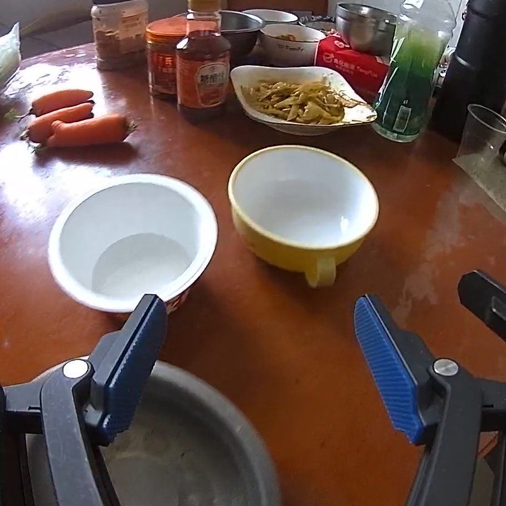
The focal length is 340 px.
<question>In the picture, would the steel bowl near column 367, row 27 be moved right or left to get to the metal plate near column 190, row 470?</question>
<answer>left</answer>
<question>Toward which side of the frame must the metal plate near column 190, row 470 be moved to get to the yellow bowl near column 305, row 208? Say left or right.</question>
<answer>right</answer>
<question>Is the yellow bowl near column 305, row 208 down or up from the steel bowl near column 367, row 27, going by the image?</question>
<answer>down</answer>
